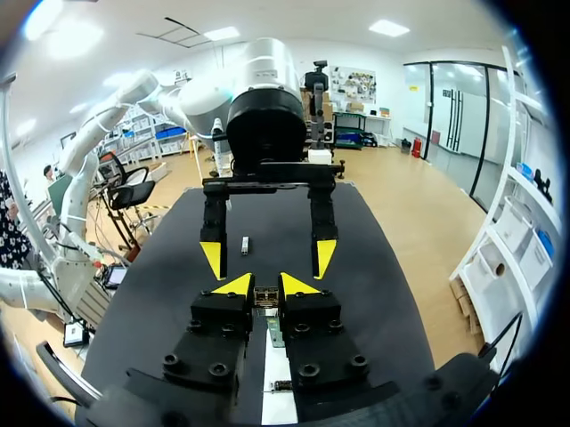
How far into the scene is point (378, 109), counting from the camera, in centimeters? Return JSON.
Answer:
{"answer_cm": 332.5}
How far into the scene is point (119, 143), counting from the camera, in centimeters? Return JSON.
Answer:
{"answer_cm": 308.2}
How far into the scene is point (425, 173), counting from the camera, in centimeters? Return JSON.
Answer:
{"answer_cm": 241.7}
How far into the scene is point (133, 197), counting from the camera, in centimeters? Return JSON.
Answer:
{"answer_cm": 133.1}
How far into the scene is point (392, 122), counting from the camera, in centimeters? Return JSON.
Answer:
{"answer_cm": 342.8}
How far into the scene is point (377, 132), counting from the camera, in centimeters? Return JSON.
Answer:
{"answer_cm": 361.0}
